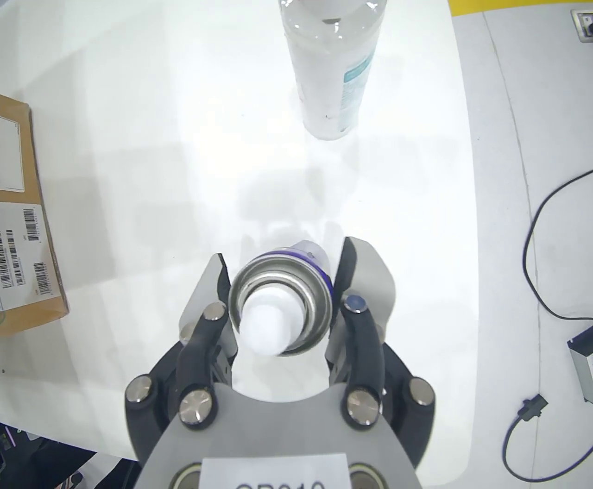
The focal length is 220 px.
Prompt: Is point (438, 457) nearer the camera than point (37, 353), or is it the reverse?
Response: Point (438, 457).

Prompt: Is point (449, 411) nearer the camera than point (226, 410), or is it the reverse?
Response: Point (226, 410).

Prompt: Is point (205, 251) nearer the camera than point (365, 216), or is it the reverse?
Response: Point (365, 216).

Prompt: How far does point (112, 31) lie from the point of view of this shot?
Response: 18.6 centimeters.

